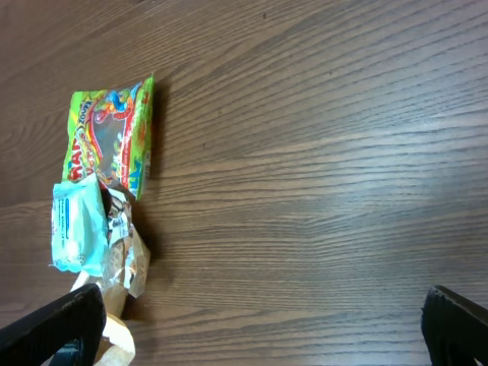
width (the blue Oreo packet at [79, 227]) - 6.8 cm
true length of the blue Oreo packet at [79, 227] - 11.3 cm
